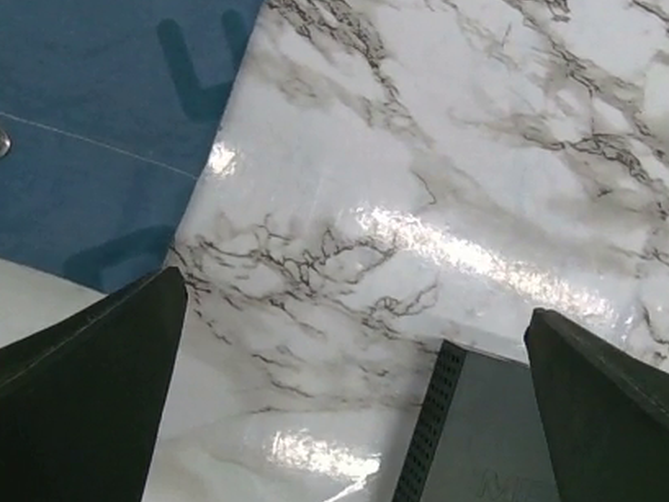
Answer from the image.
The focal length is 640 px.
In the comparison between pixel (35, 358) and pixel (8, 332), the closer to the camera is pixel (35, 358).
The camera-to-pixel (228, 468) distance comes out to 256mm.
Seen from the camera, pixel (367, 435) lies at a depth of 268mm.
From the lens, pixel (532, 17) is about 274mm away.
